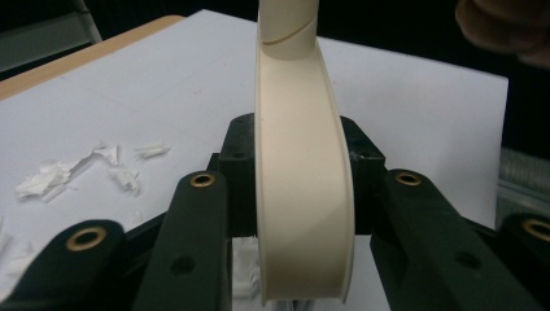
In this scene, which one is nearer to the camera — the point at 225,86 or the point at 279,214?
the point at 279,214

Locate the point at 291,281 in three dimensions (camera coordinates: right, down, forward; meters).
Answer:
(0.004, 0.034, 0.076)

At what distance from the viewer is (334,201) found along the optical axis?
2.88 inches

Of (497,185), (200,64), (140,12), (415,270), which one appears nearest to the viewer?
(415,270)

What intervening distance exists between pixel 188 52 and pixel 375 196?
0.40 meters

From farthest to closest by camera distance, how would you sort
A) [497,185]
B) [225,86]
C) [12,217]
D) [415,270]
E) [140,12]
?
[140,12] → [225,86] → [497,185] → [12,217] → [415,270]

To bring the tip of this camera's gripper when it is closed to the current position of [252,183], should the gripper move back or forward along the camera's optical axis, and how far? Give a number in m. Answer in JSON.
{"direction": "back", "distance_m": 0.026}

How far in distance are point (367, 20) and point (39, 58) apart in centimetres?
152.9

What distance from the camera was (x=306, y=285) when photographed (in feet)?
0.25

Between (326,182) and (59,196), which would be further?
(59,196)

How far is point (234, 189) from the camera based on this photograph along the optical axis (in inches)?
3.23

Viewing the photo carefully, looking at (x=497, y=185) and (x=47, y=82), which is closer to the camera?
(x=497, y=185)

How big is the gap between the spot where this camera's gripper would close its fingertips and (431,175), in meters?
0.19

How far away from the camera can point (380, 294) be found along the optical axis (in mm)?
172

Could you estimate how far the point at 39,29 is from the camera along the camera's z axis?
4.223 ft

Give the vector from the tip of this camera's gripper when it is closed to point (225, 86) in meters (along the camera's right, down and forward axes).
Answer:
(-0.066, -0.081, 0.238)

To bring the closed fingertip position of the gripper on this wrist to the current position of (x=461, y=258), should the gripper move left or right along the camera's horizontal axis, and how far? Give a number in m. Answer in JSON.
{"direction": "right", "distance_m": 0.032}

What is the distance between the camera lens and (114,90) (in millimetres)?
341

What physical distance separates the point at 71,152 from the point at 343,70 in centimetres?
32.4

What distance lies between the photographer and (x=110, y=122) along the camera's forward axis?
11.66 inches

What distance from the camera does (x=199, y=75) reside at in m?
0.36

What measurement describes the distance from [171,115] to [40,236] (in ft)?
0.51

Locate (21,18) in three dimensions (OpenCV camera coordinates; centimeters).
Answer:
(-110.1, -59.5, 121.7)

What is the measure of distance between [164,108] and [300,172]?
0.28m

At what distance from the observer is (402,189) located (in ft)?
0.25

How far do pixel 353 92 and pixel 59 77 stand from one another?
378 mm

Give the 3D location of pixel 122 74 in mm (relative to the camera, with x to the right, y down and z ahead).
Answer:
(-201, -107, 368)
